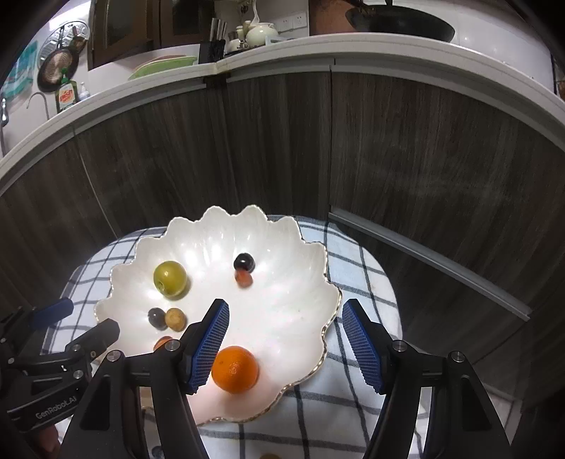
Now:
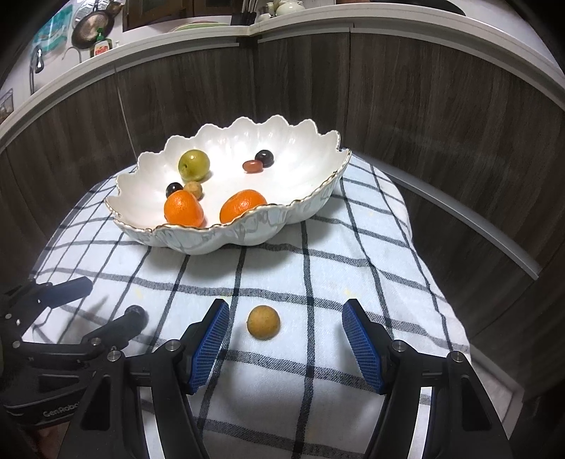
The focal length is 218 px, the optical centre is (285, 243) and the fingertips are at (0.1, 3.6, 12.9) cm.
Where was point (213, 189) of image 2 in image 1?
[196, 302]
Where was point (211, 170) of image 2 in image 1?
[189, 278]
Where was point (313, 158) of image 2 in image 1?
[299, 268]
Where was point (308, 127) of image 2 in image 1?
[291, 228]
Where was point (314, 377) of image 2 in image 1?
out of view
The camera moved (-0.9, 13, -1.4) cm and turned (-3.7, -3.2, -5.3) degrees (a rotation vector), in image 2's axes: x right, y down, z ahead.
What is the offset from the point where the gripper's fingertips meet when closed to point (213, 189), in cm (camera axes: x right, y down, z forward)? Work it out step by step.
Match in image 1: (196, 302)
Lens distortion: too large to triangulate
Depth: about 27.6 cm
Right of the camera: about -9.7 cm
Down from the camera: about -7.3 cm
Offset = (right, down, depth) - fingertips = (-9.7, -7.3, 27.6) - (0.1, 3.6, 12.9) = (-9.8, -10.9, 14.7) cm
Between the fingers? no
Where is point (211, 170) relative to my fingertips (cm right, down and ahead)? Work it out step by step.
Match in image 1: (189, 278)
Lens distortion: too large to triangulate
Depth: about 31.4 cm
Right of the camera: about -11.6 cm
Down from the camera: about -11.3 cm
Offset = (right, down, depth) - fingertips = (-11.6, -11.3, 31.4) - (0.1, 3.6, 12.9) = (-11.7, -14.9, 18.5) cm
Between the fingers? no
